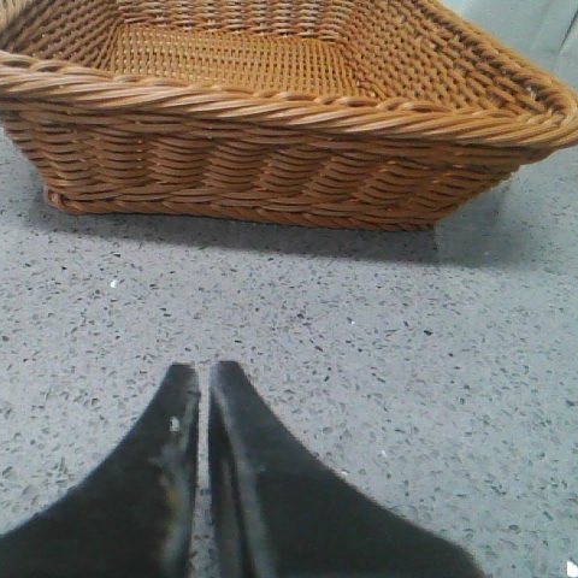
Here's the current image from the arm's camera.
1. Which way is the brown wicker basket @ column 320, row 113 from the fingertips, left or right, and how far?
Right 1.6 in
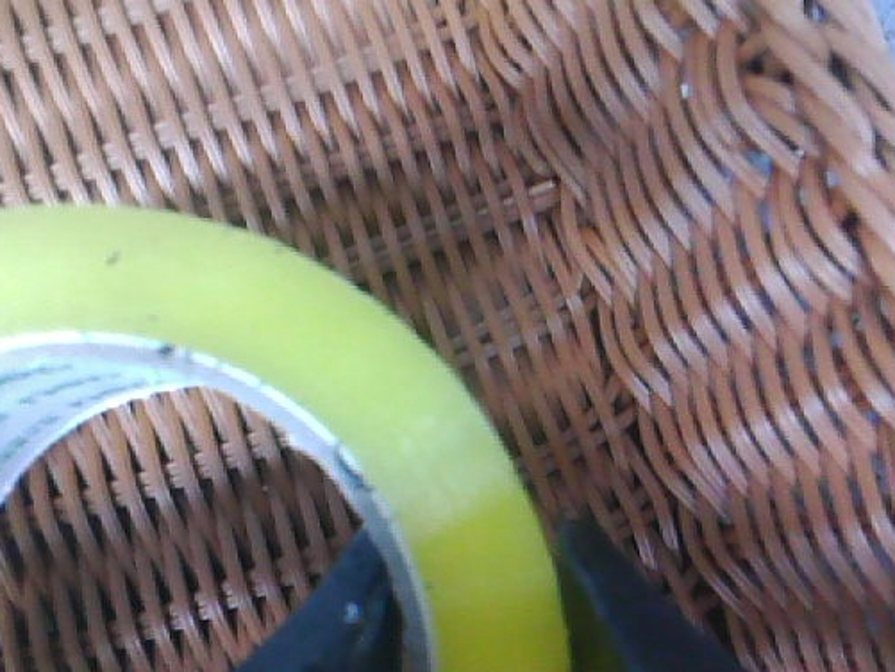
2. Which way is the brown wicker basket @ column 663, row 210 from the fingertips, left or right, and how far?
Right 1.3 in
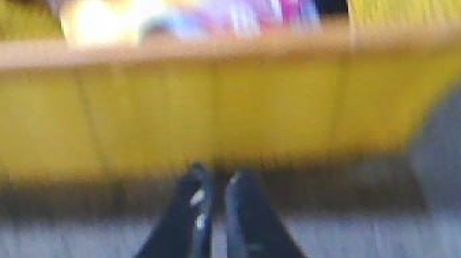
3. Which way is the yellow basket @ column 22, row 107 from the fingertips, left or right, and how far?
Left 2.4 in
